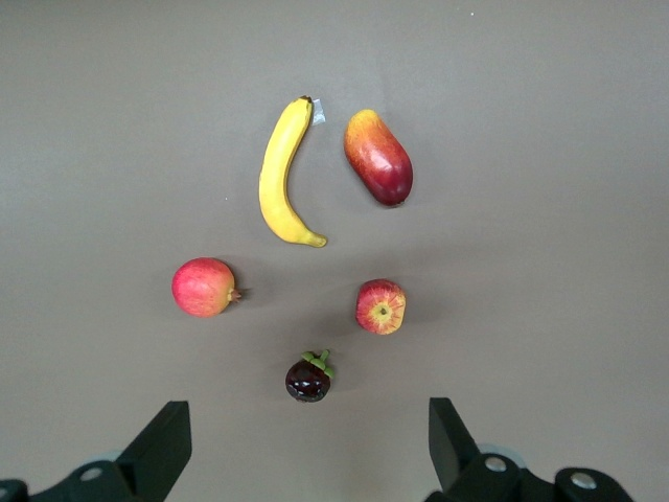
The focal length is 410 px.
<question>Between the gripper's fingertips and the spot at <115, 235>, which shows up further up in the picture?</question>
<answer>The spot at <115, 235>.</answer>
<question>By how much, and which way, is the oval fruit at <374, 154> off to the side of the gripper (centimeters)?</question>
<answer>Right: 5.3 centimeters.</answer>
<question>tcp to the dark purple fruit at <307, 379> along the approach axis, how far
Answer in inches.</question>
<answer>About 14.4 inches.</answer>
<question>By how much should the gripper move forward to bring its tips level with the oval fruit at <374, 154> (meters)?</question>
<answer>About 0.326 meters.</answer>
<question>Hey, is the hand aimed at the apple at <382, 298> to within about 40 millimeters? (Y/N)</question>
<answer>N.</answer>
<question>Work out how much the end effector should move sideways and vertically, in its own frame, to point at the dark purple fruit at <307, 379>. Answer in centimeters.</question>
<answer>Left: 3.0 centimeters, down: 13.5 centimeters.</answer>
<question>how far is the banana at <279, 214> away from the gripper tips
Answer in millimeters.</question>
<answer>About 370 millimeters.</answer>
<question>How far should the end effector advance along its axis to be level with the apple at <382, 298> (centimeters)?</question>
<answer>About 33.9 centimeters.</answer>
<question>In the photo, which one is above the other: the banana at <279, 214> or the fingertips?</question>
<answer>The banana at <279, 214>.</answer>
